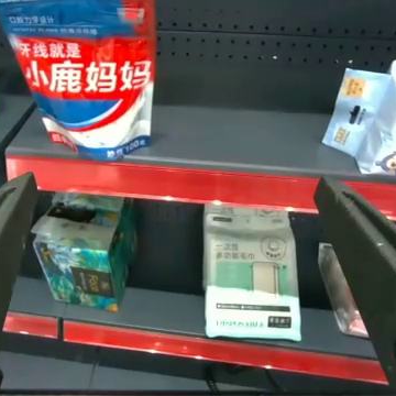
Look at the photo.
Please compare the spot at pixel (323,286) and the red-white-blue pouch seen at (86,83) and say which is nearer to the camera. The red-white-blue pouch seen at (86,83)
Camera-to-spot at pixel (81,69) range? 360 mm
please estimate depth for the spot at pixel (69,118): 388 mm
